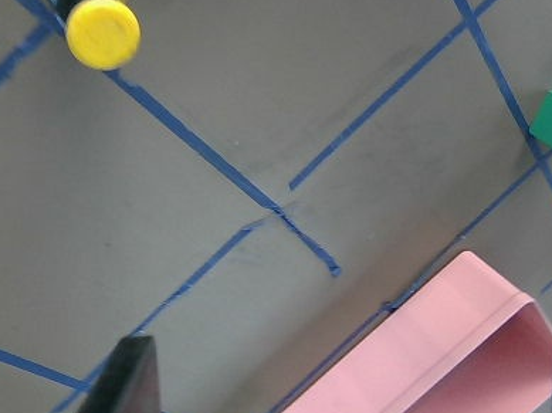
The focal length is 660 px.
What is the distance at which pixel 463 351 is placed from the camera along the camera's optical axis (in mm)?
683

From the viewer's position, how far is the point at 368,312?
739 mm

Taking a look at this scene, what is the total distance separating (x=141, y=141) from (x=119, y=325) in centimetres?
18.5

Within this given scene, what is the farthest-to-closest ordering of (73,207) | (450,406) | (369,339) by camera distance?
(450,406) → (369,339) → (73,207)

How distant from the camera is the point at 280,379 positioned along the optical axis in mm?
740

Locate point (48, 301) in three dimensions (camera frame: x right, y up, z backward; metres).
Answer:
(-0.181, -0.076, -0.542)

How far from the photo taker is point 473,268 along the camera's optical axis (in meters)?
0.731

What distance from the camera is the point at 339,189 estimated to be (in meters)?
0.609

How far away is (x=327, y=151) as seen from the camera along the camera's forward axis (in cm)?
57.6

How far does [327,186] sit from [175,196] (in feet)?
0.469

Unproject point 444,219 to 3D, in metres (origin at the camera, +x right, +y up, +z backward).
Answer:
(0.180, -0.014, -0.703)

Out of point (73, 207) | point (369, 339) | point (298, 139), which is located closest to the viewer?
point (73, 207)

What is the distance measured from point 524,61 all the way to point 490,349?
445 mm

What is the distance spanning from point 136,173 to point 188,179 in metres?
0.043

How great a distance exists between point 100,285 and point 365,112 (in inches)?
10.47

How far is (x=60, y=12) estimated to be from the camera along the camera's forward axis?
38.7cm

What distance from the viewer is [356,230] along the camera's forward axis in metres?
0.652

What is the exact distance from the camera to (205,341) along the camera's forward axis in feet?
2.134

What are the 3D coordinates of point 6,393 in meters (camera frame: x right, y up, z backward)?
(-0.228, -0.159, -0.579)

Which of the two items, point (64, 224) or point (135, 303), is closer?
point (64, 224)

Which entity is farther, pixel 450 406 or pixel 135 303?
pixel 450 406

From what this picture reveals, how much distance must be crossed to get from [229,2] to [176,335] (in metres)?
0.318

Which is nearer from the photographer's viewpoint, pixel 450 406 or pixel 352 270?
pixel 352 270
